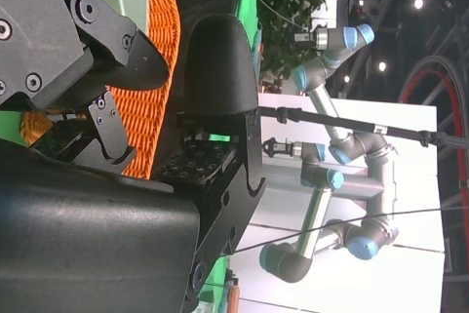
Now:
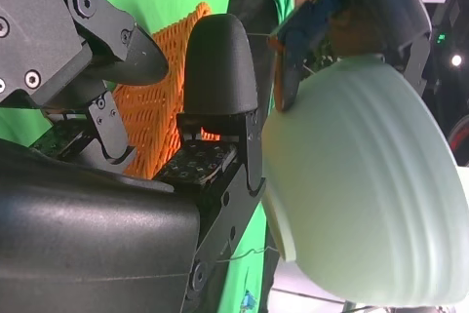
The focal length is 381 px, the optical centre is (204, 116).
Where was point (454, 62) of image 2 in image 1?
[416, 5]
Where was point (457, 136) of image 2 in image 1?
[415, 77]
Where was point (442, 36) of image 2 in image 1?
out of view
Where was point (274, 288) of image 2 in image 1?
hidden
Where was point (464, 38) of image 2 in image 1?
out of view
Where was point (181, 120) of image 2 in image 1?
on the gripper
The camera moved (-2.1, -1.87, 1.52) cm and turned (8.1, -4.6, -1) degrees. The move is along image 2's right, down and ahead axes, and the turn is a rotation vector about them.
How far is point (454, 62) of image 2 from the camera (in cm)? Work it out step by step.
Match in image 1: (416, 5)
Lens distortion: small
Corrected for the turn = (416, 5) rotated by (-8.1, 4.6, 1) degrees = (452, 62)
Shift in x = 452 - 454 = -2 px, too small to triangulate
Depth ~ 459.1 cm
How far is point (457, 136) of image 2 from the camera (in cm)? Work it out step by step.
Match in image 1: (415, 77)
Lens distortion: small
Corrected for the turn = (415, 77) rotated by (-8.1, 4.6, 1) degrees = (456, 135)
Shift in x = 456 - 457 = -1 px, too small to triangulate
Depth ~ 458.3 cm
